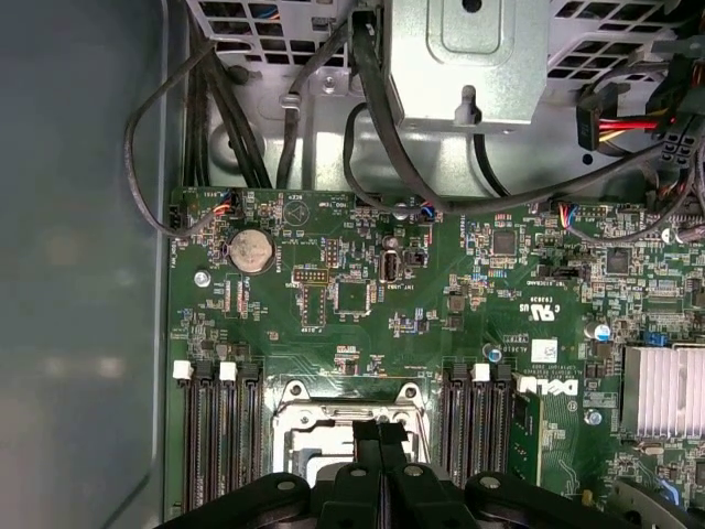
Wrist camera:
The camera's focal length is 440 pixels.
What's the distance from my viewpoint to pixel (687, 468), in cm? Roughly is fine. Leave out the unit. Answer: 22
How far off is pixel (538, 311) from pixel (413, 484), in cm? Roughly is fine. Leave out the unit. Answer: 14
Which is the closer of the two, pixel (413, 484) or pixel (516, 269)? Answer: pixel (413, 484)
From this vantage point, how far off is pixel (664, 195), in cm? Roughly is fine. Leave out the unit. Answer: 21
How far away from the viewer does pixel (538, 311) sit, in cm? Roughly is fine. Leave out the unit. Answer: 22
